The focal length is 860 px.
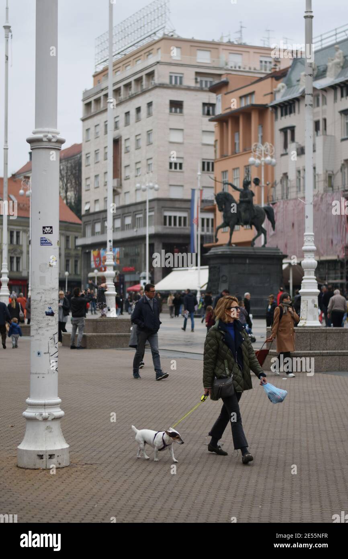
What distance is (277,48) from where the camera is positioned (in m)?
72.7

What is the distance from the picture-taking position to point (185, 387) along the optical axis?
15031 mm

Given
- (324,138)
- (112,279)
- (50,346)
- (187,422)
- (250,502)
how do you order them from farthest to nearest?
(324,138) > (112,279) > (187,422) > (50,346) > (250,502)

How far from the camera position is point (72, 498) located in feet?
22.5

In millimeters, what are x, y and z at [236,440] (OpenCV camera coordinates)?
(622, 1607, 8570)

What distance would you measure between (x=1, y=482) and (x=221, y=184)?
71666 millimetres

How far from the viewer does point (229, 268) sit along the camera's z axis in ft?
137

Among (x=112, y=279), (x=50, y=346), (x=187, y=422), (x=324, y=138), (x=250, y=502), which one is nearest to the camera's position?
(x=250, y=502)

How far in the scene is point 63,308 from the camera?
29031 mm

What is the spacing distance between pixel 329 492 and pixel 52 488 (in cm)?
232

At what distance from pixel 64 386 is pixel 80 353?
8440 mm

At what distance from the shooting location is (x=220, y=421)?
8945mm

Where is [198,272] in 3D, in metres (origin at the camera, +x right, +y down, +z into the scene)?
(1.80, -0.49, 63.69)

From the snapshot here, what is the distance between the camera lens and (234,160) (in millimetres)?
74375

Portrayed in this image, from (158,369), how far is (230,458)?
291 inches

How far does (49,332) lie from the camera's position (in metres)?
8.06

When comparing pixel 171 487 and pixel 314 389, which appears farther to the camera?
pixel 314 389

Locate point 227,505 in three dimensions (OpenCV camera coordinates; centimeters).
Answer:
(42, 176, 673)

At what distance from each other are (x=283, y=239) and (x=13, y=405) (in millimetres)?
54440

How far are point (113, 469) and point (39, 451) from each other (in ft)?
2.37

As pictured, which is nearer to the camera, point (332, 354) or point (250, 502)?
point (250, 502)

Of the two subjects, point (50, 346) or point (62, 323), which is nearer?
point (50, 346)

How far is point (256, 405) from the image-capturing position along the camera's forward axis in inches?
504
